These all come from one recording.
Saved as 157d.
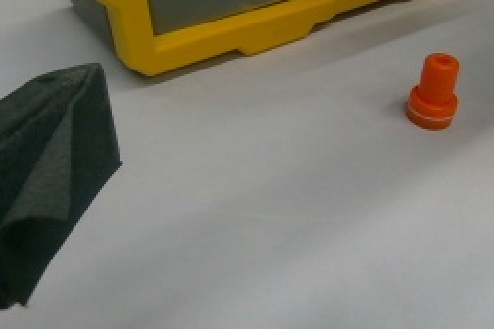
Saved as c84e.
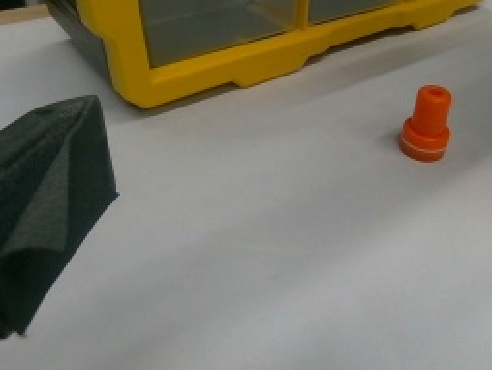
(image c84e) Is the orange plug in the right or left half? right
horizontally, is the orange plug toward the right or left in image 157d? right
